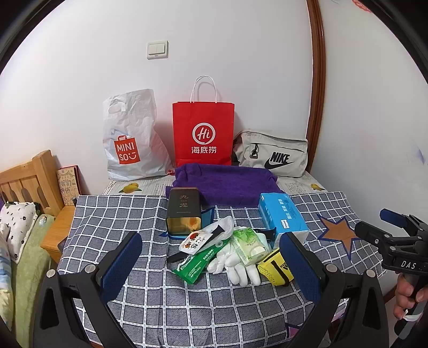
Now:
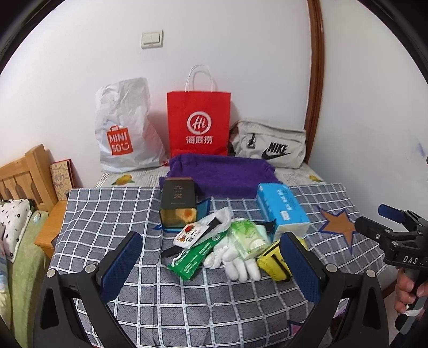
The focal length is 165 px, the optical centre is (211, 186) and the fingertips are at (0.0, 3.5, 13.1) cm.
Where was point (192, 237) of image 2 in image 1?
[197, 244]
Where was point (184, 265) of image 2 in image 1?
[189, 270]
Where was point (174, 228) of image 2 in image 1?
[180, 235]
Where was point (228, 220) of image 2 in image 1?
[230, 228]
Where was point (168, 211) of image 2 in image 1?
[174, 219]
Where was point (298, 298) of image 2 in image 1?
[296, 302]
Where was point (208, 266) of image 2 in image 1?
[211, 271]
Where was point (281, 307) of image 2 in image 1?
[280, 311]
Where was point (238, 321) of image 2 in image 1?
[238, 322]
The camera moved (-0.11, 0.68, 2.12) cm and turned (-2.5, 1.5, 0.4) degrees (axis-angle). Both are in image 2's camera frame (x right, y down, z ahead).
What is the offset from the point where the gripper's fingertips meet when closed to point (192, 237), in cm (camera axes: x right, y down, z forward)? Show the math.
Match in image 1: (197, 244)
Lens distortion: small
Corrected for the turn = (197, 244) rotated by (2.5, -1.5, -0.4) degrees = (193, 236)
Disparity in x = 193 - 192 = 1 px, too small to triangulate
Depth ≈ 30.5 cm
Right of the camera ≈ -3.5 cm
Down from the camera ≈ 9.9 cm
Offset = (right, down, depth) - fingertips = (-3.5, 9.9, 30.5) - (0.0, 3.5, 13.1) = (-3.5, 6.4, 17.4) cm
Between the fingers? no
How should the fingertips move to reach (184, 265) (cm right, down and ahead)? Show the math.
Match in image 1: (189, 270)
Lens distortion: too large to triangulate
Depth ≈ 26.9 cm
Right of the camera ≈ -4.7 cm
Down from the camera ≈ 14.2 cm
Offset = (right, down, depth) - fingertips = (-4.7, 14.2, 26.9) - (0.0, 3.5, 13.1) = (-4.7, 10.7, 13.8) cm
Between the fingers? no
